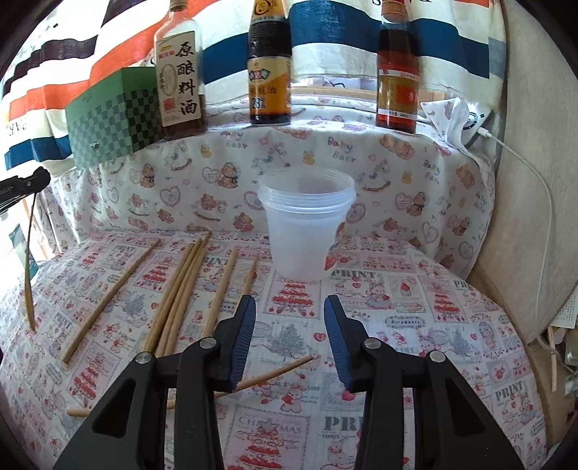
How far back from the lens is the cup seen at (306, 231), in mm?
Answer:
200
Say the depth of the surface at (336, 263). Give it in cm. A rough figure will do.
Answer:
25
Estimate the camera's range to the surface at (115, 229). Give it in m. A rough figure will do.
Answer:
0.34
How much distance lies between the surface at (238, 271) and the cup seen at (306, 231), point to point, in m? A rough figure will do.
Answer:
0.10
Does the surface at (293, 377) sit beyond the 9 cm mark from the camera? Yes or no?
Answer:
yes
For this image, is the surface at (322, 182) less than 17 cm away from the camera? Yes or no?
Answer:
no
